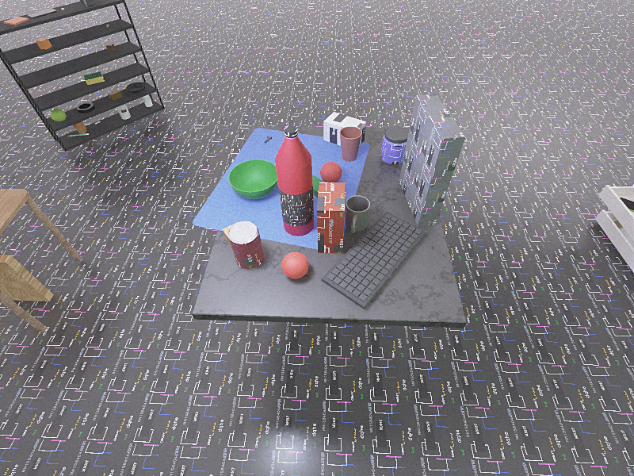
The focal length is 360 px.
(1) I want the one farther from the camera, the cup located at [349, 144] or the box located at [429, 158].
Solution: The cup, I'd say.
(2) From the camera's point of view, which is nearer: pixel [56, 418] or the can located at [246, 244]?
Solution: The can located at [246, 244] is closest.
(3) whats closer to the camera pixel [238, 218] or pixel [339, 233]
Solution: Pixel [339, 233] is closer.
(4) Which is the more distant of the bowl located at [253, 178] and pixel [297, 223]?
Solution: Probably the bowl located at [253, 178].
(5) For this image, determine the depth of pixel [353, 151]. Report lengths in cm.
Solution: Around 117.7 cm.
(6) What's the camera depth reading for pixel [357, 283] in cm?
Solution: It's 87.2 cm away.
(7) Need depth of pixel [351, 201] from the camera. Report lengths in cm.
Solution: 99.8 cm.
